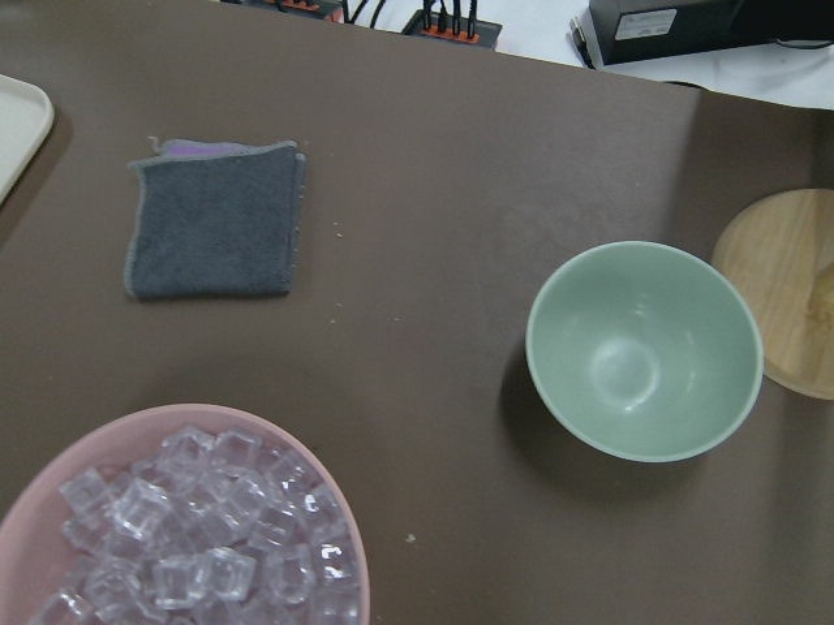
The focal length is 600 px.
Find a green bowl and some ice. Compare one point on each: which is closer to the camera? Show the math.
Green bowl: at (647, 354), depth ~ 39.7 cm
Ice: at (230, 569), depth ~ 33.2 cm
Compare the depths: 33.2 < 39.7
Answer: ice
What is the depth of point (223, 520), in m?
0.34
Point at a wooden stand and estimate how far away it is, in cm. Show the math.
Location: (774, 250)
Edge pixels: (773, 195), (773, 379)
Apparent span = 379 - 195 = 184 px
Physical span ~ 13.1 cm
Depth = focal length * physical span / apparent span = 600 * 13.1 / 184 = 42.7 cm
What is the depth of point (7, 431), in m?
0.42
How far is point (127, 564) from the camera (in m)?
0.33
